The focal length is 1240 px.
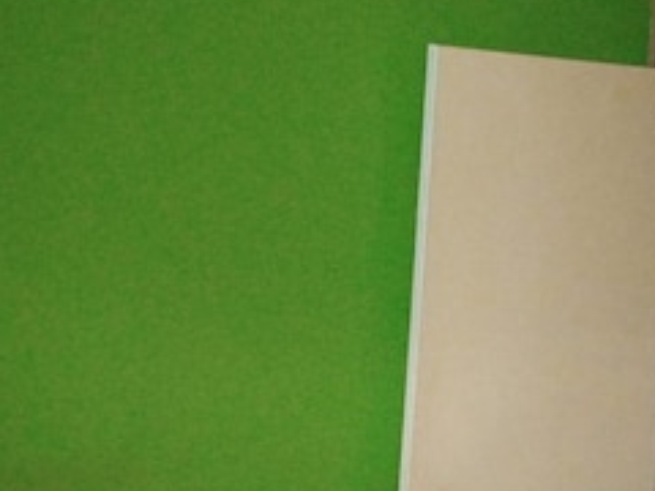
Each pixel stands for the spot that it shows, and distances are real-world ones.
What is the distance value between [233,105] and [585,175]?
80 centimetres

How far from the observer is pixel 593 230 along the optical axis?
9.16 feet

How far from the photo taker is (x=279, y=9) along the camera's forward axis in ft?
8.37

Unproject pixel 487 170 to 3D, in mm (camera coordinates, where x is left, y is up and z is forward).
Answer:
(-340, 161, 2640)

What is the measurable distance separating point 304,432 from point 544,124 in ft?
2.79

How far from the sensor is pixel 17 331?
94.0 inches

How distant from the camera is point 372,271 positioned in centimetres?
273

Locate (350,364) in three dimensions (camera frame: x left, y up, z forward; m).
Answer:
(-0.05, -0.26, 2.74)

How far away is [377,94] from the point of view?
268 centimetres

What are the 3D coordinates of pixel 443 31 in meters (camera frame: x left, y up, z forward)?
(-0.26, 0.47, 2.74)

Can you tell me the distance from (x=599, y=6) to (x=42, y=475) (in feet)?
5.37

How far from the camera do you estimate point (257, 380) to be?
8.65 ft

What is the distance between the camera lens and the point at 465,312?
2.66 m

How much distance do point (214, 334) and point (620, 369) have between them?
0.98 metres

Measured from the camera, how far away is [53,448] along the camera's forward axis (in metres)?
2.45

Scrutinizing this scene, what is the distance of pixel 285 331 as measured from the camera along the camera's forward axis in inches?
104

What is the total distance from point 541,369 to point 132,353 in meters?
0.90

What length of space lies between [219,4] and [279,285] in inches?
22.7
